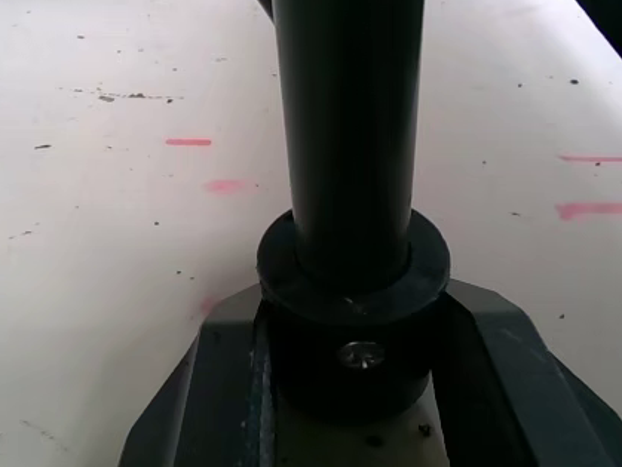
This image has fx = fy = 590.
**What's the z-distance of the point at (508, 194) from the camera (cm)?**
14.2 cm

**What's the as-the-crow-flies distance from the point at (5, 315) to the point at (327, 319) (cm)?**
6.6 cm

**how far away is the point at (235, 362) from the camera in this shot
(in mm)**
71 mm

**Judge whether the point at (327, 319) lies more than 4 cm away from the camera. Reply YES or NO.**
YES

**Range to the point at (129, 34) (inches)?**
7.3 in

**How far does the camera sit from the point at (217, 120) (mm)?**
155 mm

